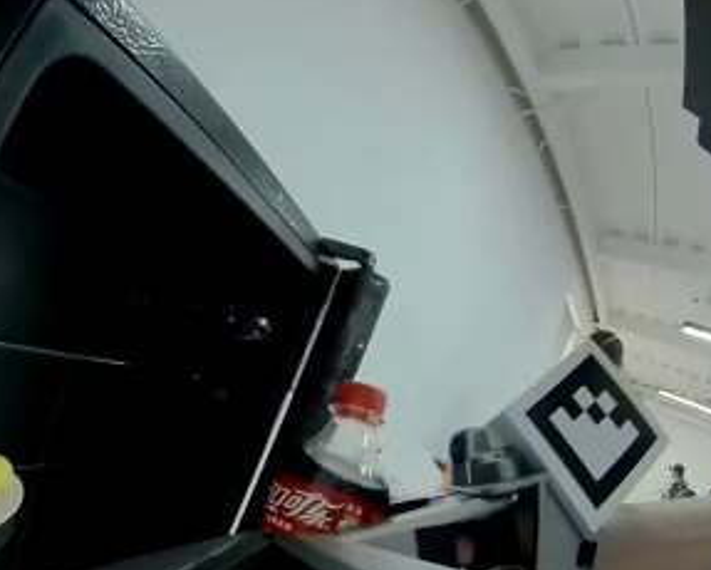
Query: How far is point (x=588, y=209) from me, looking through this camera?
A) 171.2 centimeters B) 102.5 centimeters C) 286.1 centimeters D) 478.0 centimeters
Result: C
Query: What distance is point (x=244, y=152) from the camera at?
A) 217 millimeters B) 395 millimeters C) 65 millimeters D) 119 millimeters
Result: A
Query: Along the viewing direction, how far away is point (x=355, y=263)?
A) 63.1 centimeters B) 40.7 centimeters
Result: B
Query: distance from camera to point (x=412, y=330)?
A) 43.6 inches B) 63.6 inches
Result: B
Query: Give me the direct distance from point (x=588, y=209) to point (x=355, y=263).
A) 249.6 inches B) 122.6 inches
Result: B
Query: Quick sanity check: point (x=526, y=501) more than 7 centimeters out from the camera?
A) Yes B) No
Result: A
